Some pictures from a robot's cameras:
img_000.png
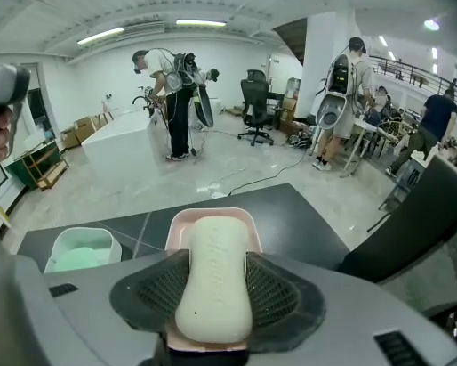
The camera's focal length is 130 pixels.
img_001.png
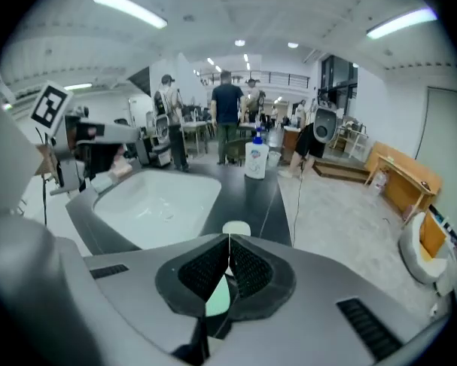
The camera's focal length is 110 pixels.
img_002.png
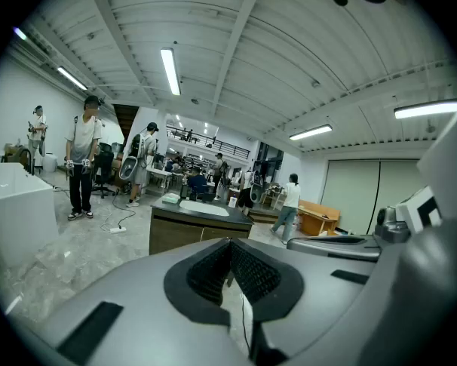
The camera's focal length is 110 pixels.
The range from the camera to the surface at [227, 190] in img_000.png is 1.31 metres.
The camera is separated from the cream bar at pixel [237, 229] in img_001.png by 0.20 metres.
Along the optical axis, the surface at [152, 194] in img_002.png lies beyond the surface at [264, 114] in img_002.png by 0.43 metres.
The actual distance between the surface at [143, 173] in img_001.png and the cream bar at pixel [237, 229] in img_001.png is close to 0.50 metres.
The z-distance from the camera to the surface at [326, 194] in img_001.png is 1.49 metres.
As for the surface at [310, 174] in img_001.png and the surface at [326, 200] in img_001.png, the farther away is the surface at [310, 174] in img_001.png.
